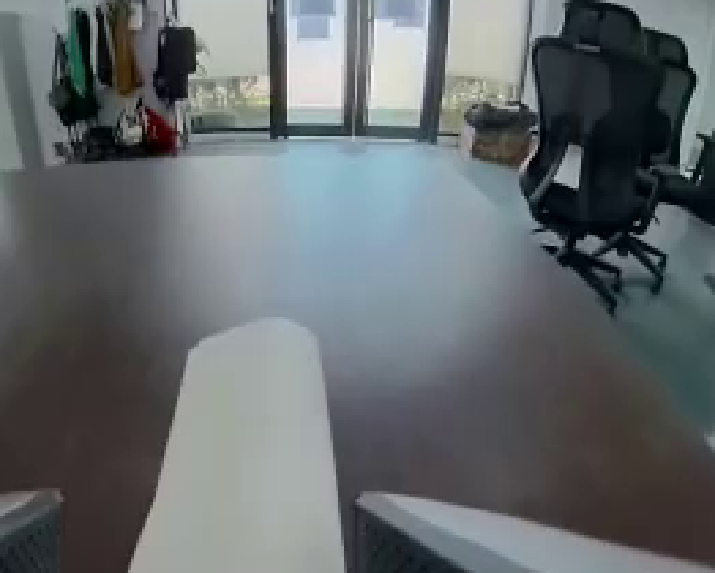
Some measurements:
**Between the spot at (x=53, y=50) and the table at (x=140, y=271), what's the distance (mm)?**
4290 mm

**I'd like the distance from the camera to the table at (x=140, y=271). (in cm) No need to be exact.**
52 cm

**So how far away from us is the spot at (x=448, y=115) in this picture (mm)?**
4684 mm

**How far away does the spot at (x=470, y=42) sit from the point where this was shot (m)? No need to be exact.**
4.28 m

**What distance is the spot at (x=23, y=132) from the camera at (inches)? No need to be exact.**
120 in

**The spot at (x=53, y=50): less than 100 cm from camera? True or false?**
false

